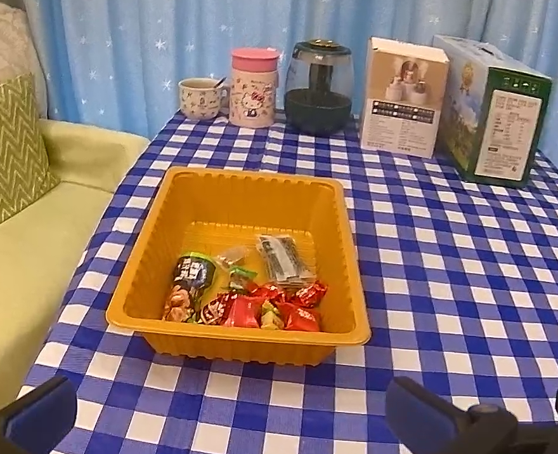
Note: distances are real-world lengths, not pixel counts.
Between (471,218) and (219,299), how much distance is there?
424mm

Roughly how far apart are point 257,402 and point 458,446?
0.333m

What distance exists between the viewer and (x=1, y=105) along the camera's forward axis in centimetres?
110.0

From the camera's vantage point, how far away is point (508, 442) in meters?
0.078

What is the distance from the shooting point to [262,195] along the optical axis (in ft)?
1.932

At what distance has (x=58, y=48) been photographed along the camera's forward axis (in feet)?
4.292

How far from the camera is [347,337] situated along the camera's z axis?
1.226 feet

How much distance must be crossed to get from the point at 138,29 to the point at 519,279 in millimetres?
1138

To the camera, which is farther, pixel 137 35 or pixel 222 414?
pixel 137 35

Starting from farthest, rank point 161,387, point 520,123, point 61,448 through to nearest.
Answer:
point 520,123, point 161,387, point 61,448

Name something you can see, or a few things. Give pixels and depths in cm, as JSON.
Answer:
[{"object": "orange tray", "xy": [142, 256], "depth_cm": 43.9}]

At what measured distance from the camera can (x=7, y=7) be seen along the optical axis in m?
1.211

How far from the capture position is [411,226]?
25.21 inches

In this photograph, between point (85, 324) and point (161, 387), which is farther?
point (85, 324)

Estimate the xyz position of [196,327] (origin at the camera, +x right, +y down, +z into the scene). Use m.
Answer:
(-0.065, 0.080, 0.368)

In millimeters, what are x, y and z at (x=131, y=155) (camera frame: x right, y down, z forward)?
(-405, -204, 1261)

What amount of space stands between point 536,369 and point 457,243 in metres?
0.222

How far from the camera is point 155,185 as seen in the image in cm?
66.9
